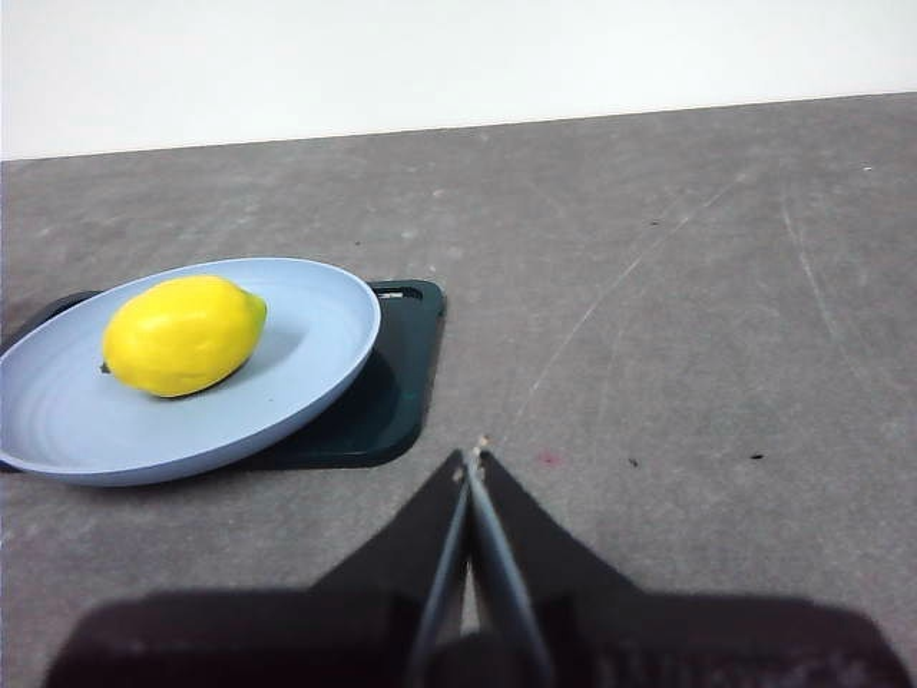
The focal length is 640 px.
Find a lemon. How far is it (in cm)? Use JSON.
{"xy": [182, 334], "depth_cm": 31.1}
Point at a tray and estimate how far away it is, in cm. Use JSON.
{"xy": [380, 394], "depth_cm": 33.3}
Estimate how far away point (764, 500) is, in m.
0.261
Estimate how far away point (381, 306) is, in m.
0.409
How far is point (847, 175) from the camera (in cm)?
52.4
